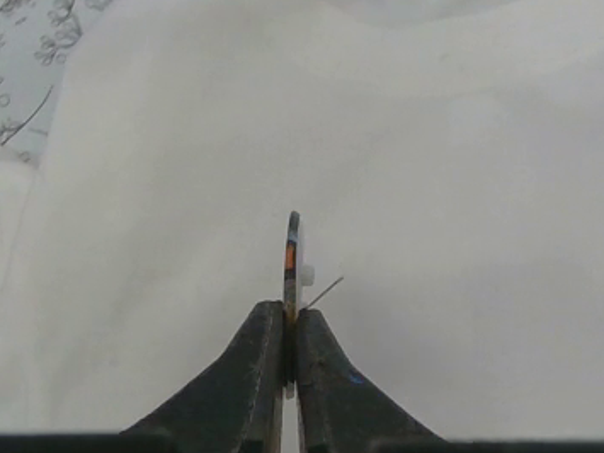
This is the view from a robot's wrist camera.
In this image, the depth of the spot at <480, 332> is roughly 9.3 in.
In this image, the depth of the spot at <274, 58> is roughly 10.7 in.
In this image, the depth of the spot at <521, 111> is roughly 9.5 in.
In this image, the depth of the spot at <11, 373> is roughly 11.4 in.
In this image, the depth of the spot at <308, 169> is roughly 10.3 in.
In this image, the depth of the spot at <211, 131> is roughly 10.8 in.
